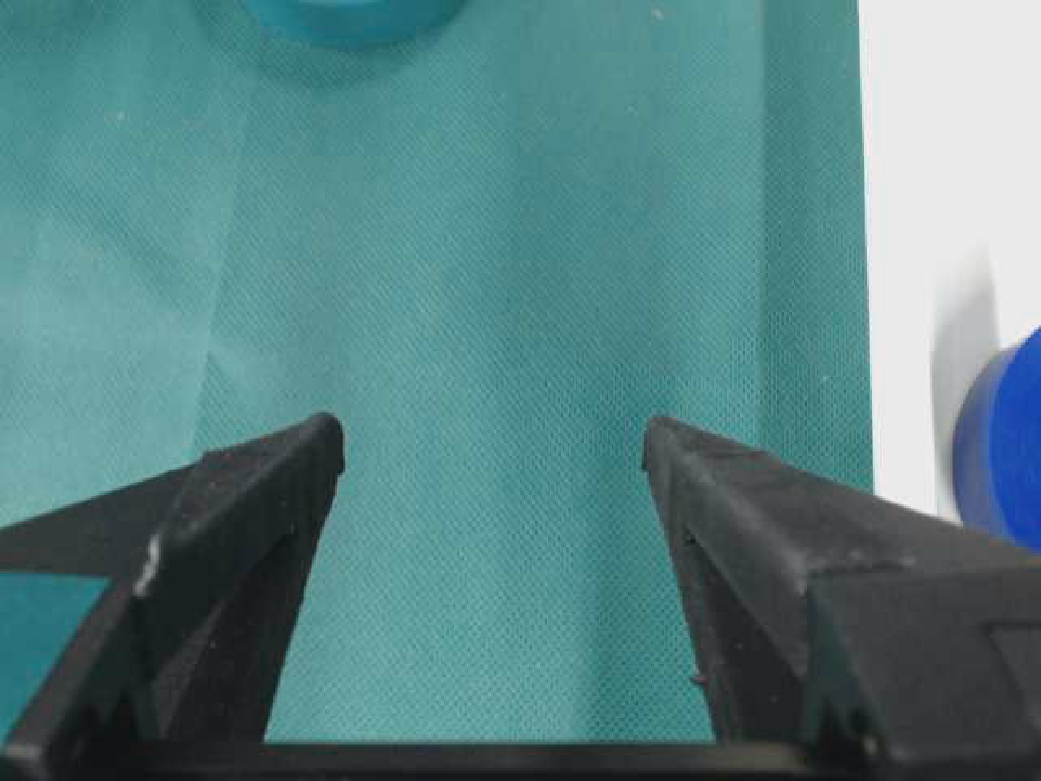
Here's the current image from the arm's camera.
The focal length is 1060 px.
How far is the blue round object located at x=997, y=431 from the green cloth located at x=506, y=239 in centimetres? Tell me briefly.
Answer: roughly 11.3 cm
